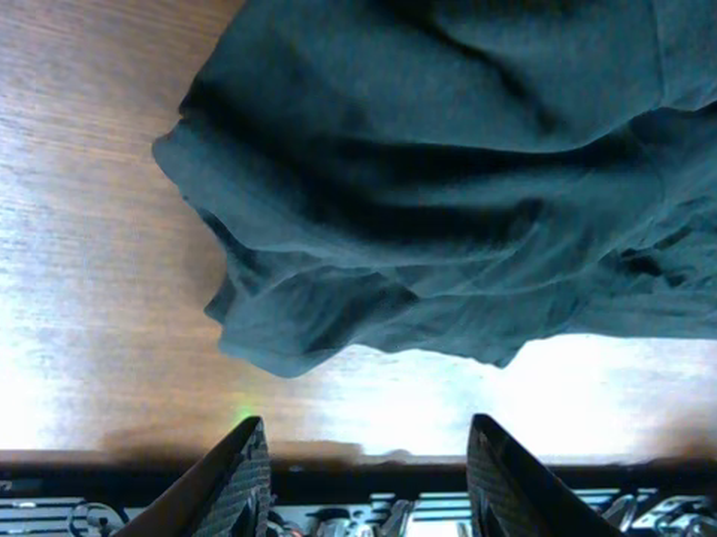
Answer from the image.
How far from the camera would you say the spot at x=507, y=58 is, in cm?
17.1
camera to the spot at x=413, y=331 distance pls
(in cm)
27.4
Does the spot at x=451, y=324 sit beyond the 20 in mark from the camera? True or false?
False.
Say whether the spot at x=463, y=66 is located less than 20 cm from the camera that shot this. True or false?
True.
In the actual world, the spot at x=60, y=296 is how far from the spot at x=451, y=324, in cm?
20.0
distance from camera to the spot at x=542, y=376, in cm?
33.7
